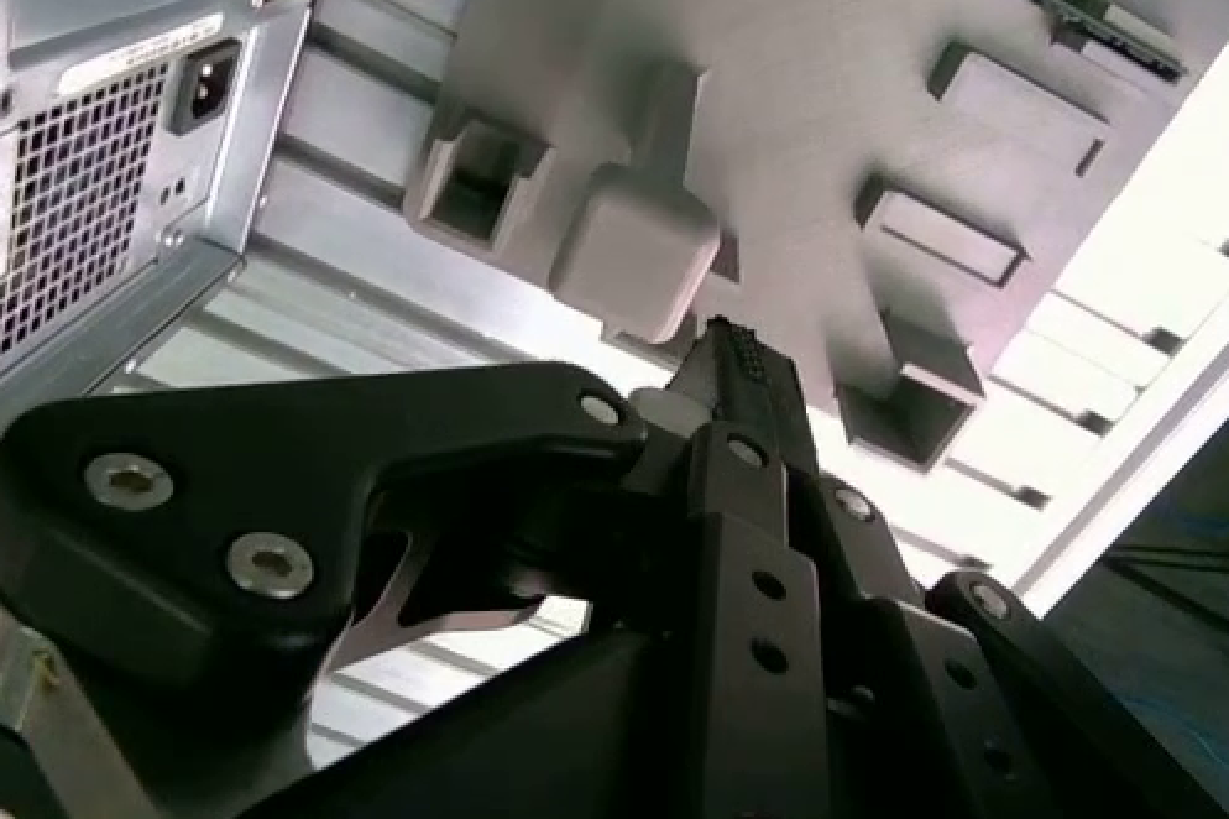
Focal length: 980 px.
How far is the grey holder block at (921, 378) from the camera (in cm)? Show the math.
True span ≈ 4.8 cm
Edges: (876, 451), (947, 337)
Apparent span = √((947 − 876)² + (451 − 337)²) = 134 px
Distance = focal length × true span ÷ apparent span = 980 × 4.8 ÷ 134 = 35.1 cm
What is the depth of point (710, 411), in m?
0.145
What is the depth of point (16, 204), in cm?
21.5
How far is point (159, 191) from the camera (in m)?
0.292
